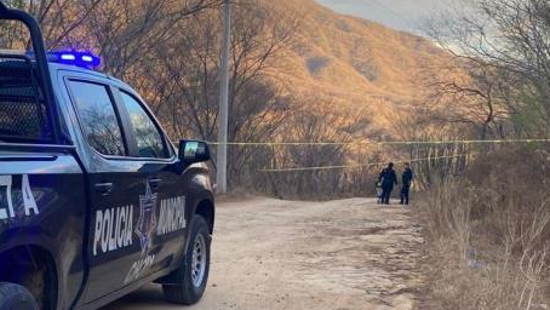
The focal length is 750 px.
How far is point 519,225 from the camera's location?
10083 millimetres

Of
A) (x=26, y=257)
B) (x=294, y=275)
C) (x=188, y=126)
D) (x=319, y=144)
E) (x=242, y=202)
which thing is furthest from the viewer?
(x=319, y=144)

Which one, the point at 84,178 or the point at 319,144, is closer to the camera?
the point at 84,178

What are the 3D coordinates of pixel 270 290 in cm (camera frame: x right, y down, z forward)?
(-5, 135, 753)

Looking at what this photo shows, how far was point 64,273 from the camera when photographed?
3.96 metres

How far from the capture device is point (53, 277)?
3.90 metres

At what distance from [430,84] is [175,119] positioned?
13.1 meters

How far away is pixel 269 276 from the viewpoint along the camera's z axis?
828cm

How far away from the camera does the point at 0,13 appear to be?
4334mm

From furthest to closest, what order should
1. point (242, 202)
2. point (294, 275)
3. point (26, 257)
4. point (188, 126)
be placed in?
point (188, 126) > point (242, 202) > point (294, 275) > point (26, 257)

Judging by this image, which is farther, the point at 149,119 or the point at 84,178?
the point at 149,119

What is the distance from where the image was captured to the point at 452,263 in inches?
323

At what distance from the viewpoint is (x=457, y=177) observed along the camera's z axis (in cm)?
1676

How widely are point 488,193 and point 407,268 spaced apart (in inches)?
169

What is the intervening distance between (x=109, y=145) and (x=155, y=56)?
72.9ft

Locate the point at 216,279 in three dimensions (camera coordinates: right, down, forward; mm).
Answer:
(-638, 1333, 8010)

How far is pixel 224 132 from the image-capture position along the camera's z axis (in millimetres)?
22676

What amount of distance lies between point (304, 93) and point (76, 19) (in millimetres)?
59351

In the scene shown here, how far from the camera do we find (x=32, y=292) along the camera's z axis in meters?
3.84

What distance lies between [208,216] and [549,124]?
8.03 meters

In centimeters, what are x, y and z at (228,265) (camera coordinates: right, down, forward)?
(-57, 132, 894)

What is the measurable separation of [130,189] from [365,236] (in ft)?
27.2

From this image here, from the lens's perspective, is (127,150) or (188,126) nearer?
(127,150)
